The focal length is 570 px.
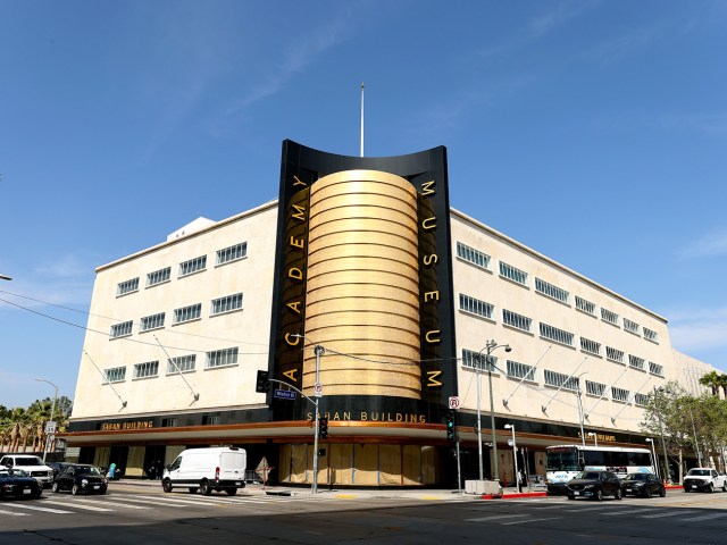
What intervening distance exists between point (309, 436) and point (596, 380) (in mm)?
40752

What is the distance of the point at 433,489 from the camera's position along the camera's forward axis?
44844 mm

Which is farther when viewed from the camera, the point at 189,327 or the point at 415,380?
the point at 189,327

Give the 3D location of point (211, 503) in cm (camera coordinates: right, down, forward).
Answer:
(-711, 1084, 2680)

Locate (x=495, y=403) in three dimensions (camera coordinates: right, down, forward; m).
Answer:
(12.04, 11.94, 52.03)

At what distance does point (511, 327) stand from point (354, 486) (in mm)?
24072

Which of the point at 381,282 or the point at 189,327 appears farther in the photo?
the point at 189,327

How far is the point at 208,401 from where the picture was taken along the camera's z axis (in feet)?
168

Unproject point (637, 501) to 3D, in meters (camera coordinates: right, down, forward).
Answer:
(15.94, 13.30, 33.22)

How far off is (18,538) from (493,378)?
44126 millimetres

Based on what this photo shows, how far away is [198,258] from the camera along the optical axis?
192ft

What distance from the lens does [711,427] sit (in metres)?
70.4

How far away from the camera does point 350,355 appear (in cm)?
4459

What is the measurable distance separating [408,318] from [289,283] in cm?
1083

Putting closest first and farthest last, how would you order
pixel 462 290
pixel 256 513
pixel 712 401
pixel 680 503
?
1. pixel 256 513
2. pixel 680 503
3. pixel 462 290
4. pixel 712 401

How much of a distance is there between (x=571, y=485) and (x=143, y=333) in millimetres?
45323

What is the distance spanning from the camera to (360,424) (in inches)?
1626

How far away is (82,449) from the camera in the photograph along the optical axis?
65.8 metres

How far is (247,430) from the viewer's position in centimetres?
4650

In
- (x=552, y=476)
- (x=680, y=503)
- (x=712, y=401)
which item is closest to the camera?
(x=680, y=503)

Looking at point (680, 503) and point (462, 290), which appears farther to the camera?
point (462, 290)

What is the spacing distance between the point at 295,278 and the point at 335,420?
13267mm

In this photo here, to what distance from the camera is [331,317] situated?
46344 millimetres
